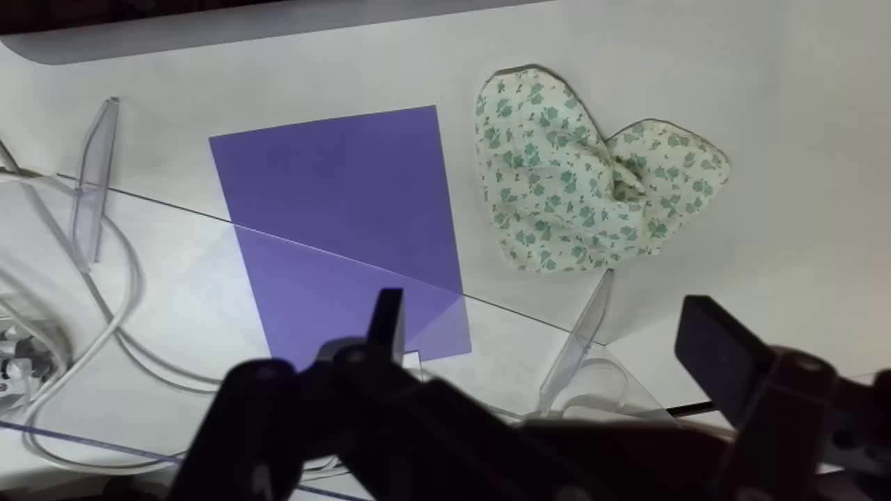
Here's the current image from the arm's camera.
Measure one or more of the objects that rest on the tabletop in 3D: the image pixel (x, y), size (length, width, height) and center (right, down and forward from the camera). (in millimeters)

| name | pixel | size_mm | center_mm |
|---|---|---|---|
| floral cloth | [558, 195] | [314, 219, 62] | [172, -64, 604] |

